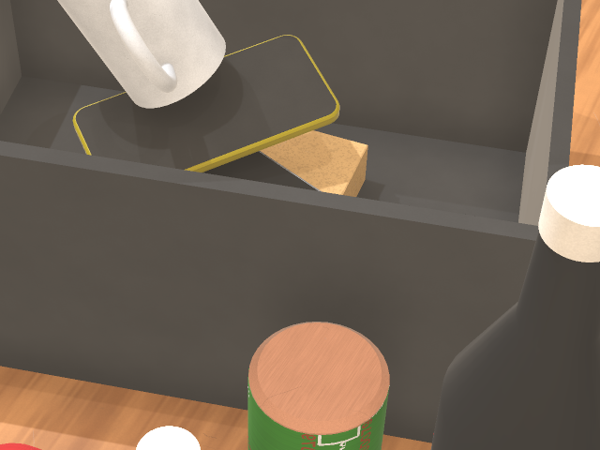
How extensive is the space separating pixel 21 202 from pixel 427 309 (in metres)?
0.210

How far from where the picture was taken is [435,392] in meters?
0.702

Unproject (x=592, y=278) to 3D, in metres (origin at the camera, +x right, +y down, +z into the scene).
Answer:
(0.100, 0.018, 0.451)

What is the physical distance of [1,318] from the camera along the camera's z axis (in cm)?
73.0

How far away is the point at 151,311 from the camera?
70.1 cm

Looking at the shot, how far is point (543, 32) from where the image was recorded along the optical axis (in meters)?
0.829

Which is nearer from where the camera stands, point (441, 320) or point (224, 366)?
point (441, 320)

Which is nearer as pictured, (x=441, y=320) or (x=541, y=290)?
(x=541, y=290)

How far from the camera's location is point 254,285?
2.197ft

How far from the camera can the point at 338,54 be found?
87.3 cm

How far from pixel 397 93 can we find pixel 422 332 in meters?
0.260

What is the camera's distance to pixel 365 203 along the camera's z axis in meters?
0.623

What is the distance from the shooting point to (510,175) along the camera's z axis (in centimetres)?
88.5

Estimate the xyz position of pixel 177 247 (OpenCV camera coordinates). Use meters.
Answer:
(-0.061, 0.011, 0.661)

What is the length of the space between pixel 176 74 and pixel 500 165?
244 millimetres

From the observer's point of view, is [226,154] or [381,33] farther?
[381,33]

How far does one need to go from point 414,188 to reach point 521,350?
39.6cm
